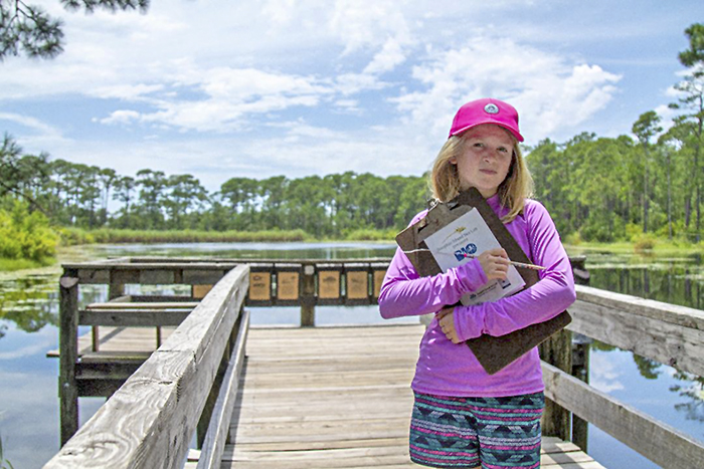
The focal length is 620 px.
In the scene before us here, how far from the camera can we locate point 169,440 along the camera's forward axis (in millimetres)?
1247

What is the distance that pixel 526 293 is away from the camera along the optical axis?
4.92 feet

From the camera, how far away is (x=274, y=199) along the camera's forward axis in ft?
253

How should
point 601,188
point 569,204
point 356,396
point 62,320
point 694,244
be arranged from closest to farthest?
point 356,396 → point 62,320 → point 694,244 → point 601,188 → point 569,204

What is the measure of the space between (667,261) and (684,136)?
1323 cm

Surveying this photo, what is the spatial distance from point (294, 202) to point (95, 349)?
63140 millimetres

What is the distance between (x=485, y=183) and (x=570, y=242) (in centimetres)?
4629

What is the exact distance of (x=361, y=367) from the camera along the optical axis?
4.85 m

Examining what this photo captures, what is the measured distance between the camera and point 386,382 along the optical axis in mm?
4375

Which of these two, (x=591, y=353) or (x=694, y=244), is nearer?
(x=591, y=353)

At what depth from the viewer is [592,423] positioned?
2.60 metres

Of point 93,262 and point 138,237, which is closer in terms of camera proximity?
point 93,262

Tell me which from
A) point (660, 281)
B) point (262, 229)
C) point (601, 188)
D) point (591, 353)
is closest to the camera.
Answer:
point (591, 353)

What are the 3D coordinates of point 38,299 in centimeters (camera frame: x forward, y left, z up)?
(1499, 752, -157)

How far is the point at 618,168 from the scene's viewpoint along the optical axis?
43.9m

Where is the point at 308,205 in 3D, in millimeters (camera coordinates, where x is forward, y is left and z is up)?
(68812, 4820, 3213)

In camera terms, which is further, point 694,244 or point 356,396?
point 694,244

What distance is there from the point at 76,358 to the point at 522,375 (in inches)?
204

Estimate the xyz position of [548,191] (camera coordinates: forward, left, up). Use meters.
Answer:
(51.34, -16.16, 3.55)

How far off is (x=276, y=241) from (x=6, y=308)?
151ft

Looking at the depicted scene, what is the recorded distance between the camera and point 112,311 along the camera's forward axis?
17.9ft

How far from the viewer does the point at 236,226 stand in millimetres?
67938

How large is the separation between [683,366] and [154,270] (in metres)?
4.64
